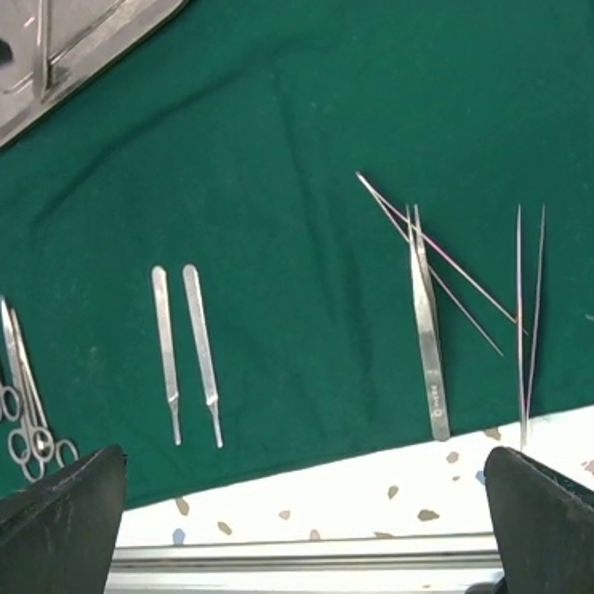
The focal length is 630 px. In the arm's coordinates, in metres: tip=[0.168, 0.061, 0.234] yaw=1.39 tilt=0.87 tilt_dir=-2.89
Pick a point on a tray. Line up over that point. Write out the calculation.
Tray: at (96, 26)
Spot straight below the gripper: (487, 376)
Offset right in the picture ≈ -0.267 m
Offset up in the picture ≈ 0.230 m
Picture right, in the arm's axes = (cos(yaw), sin(yaw)) = (cos(1.39), sin(1.39)) = (0.180, 0.984)
Picture up, in the arm's axes = (-sin(yaw), cos(yaw)) = (-0.984, 0.180)
Move = offset right × picture right + offset up × picture up = -0.267 × (0.180, 0.984) + 0.230 × (-0.984, 0.180) = (-0.274, -0.221) m
Goal = tip + move = (0.168, 0.061) + (-0.274, -0.221) = (-0.106, -0.160) m
Distance to move = √((-0.274)² + (-0.221)²) = 0.352 m
Lined up already (within 0.02 m)? 0.352 ≥ 0.02, so no
